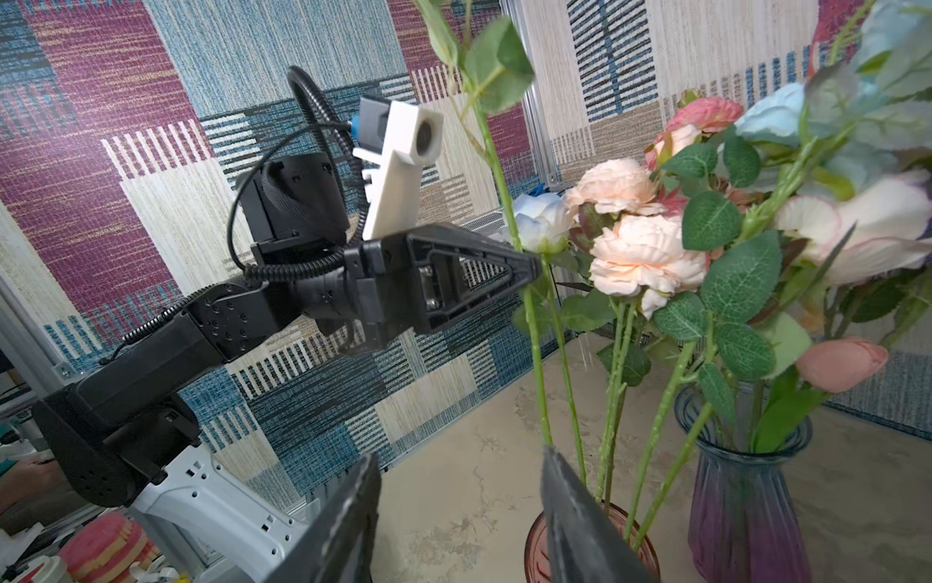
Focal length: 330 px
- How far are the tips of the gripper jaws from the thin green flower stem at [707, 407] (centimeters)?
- 20.6 cm
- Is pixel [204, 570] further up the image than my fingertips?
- No
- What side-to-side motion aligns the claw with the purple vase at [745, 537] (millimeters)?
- Right by 281 mm
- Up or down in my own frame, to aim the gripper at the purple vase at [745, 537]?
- Down
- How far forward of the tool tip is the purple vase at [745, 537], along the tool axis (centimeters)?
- 11.8 cm
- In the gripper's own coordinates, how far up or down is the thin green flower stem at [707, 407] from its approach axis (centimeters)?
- Down by 7.6 cm
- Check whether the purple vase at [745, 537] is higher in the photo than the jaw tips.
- No
